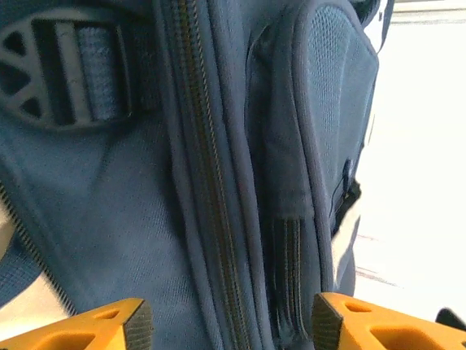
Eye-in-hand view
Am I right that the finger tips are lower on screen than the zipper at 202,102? yes
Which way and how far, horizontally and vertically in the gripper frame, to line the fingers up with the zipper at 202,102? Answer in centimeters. left: 0.7; up: 5.6
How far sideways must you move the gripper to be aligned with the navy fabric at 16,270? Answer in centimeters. left: 8.1
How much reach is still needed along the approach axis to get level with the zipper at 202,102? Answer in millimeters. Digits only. 20
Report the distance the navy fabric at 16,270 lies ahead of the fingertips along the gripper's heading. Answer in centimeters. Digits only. 2.5
